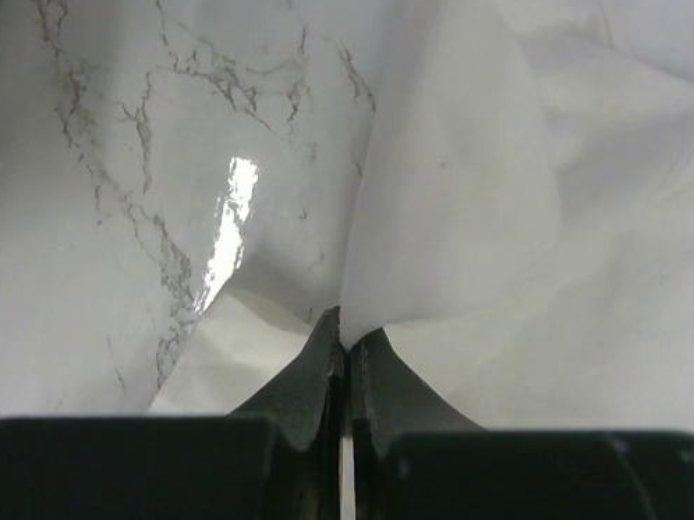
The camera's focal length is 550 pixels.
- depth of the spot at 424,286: 7.5 in
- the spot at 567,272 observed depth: 7.5 in
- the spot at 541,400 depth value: 8.0 in
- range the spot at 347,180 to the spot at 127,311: 3.5 in
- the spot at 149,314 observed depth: 7.6 in
